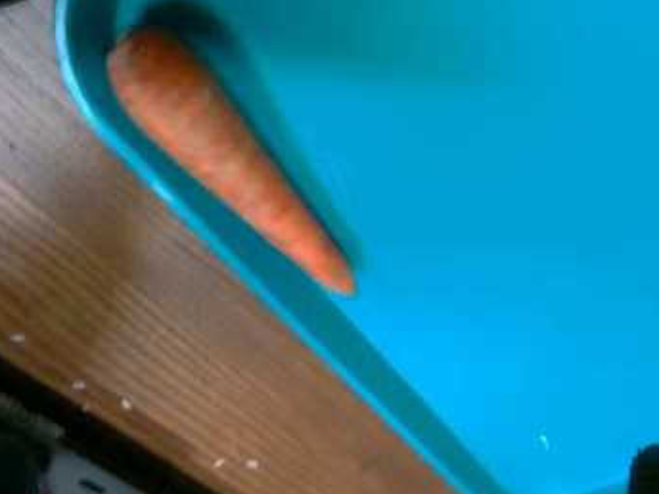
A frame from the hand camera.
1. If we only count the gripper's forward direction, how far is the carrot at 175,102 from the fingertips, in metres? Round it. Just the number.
0.12
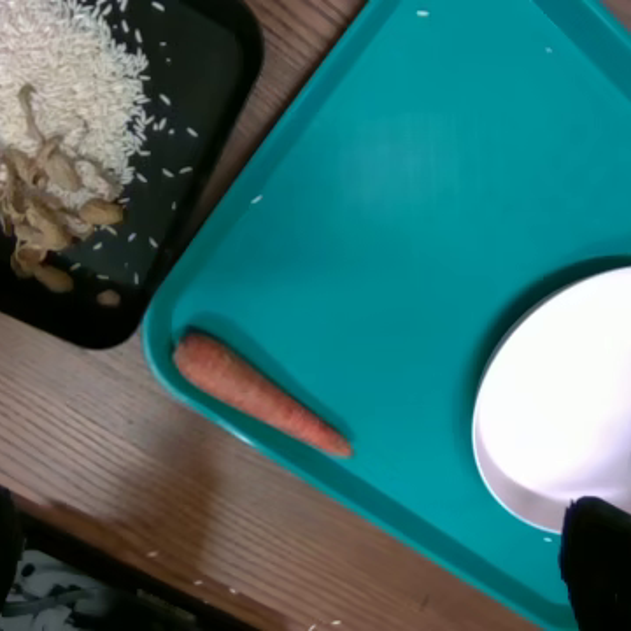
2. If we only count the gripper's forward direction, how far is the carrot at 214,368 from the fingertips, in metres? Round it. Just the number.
0.20
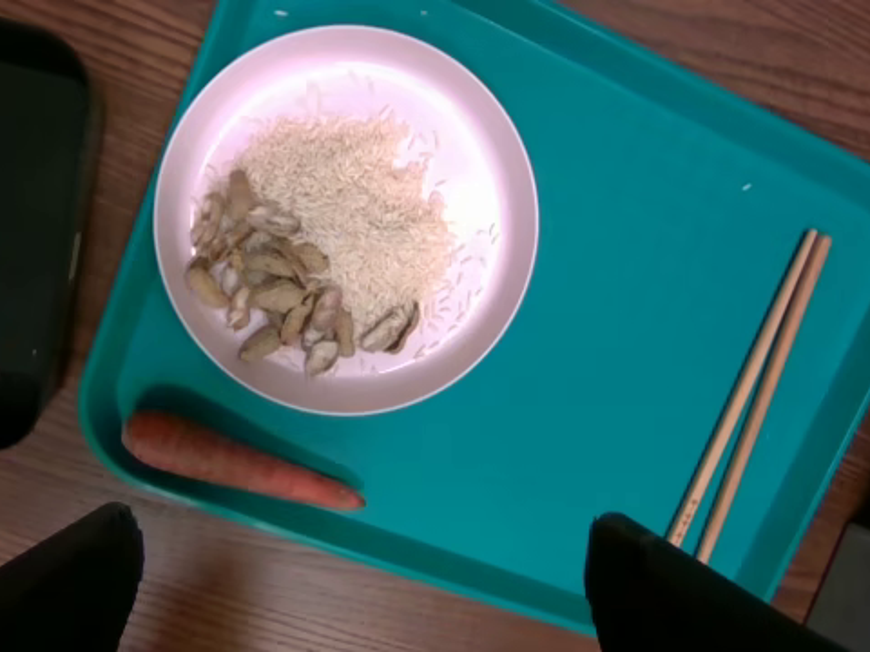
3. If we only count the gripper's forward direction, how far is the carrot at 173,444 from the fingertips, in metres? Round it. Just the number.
0.16
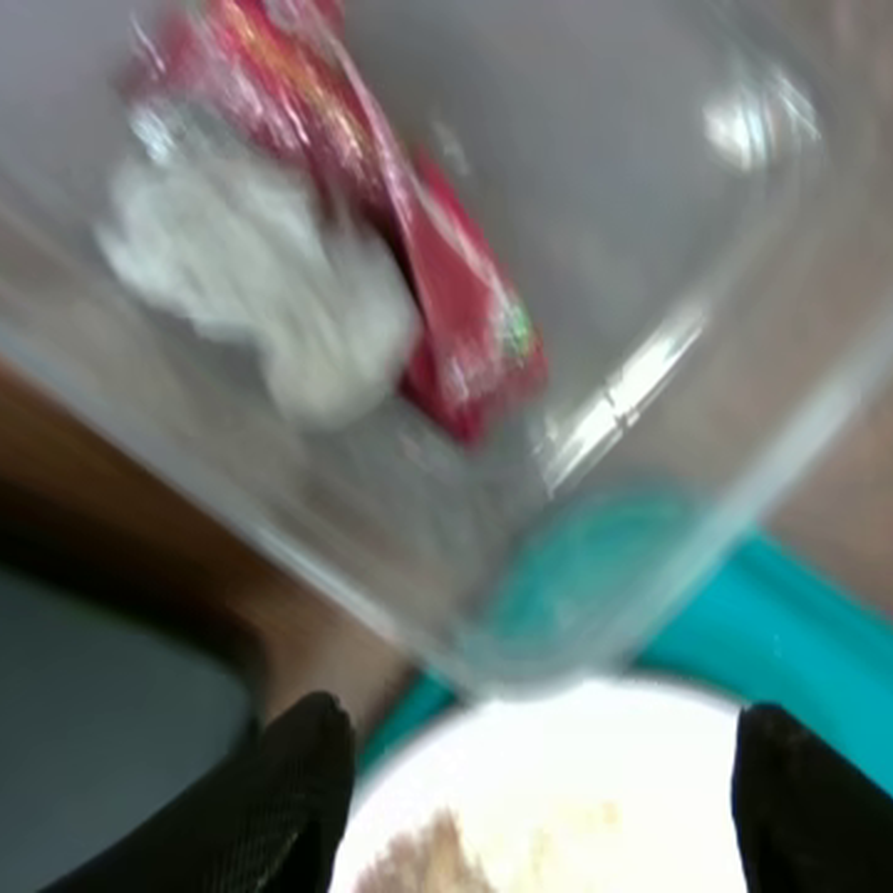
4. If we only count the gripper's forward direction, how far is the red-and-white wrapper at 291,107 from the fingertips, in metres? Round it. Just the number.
0.14
